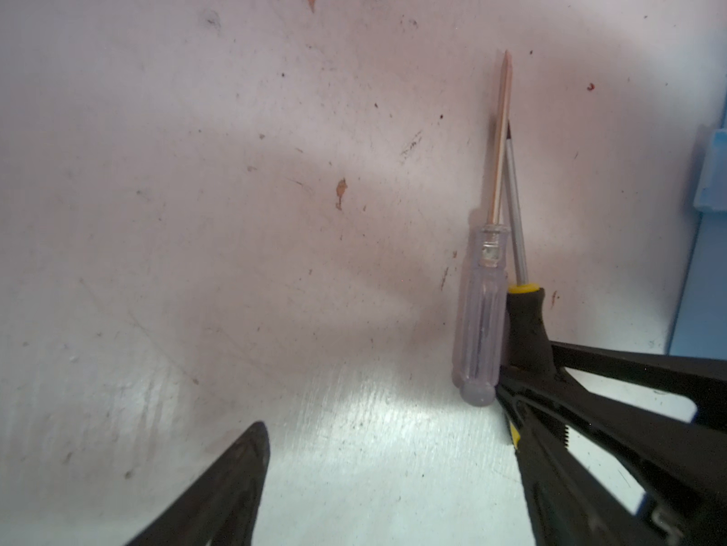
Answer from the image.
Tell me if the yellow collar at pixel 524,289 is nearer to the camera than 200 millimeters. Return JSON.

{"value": true}

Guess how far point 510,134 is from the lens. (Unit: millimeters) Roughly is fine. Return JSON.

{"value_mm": 137}

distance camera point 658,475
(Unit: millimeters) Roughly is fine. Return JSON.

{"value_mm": 77}

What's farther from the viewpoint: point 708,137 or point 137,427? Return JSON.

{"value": "point 708,137"}

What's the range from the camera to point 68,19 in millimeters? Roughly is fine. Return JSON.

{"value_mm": 93}

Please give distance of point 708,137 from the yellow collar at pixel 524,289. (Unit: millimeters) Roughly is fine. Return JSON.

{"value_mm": 187}

